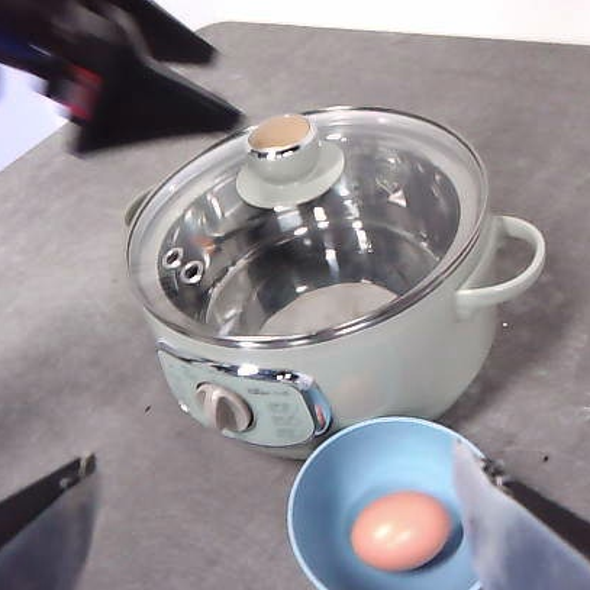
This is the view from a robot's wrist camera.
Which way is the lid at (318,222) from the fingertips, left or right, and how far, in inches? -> Right by 1.1 in
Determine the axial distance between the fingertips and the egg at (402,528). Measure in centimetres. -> 19.0 cm
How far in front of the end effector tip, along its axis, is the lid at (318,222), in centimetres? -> 38.3 cm
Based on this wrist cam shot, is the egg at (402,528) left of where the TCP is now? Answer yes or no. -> No
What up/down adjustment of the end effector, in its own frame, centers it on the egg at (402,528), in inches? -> Down by 6.2 in
